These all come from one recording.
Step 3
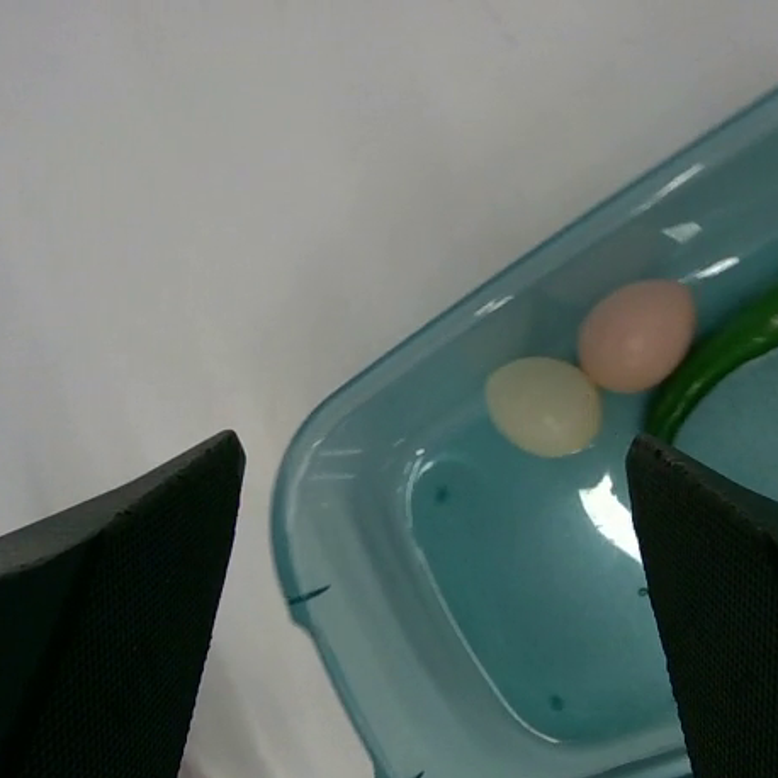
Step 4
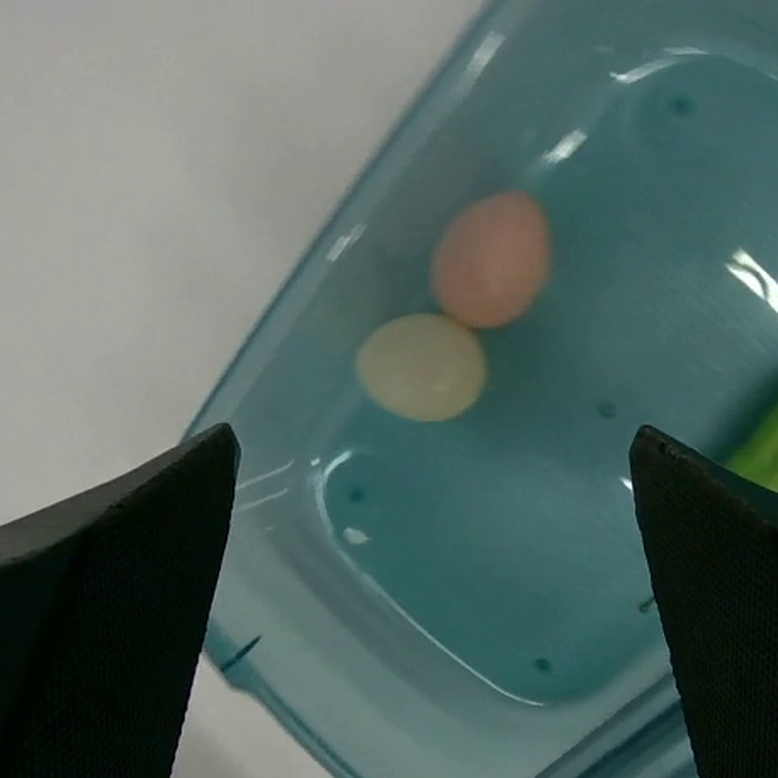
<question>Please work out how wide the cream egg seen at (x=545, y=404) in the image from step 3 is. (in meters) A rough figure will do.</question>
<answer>0.05 meters, roughly.</answer>
